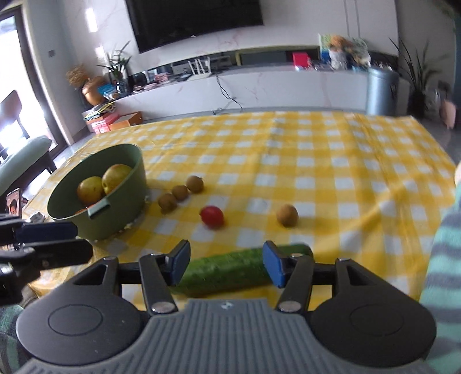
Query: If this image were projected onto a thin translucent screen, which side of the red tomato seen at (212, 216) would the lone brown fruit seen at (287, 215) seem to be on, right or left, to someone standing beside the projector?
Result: Right.
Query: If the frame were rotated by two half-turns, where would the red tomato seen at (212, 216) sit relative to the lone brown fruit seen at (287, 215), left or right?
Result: Left.
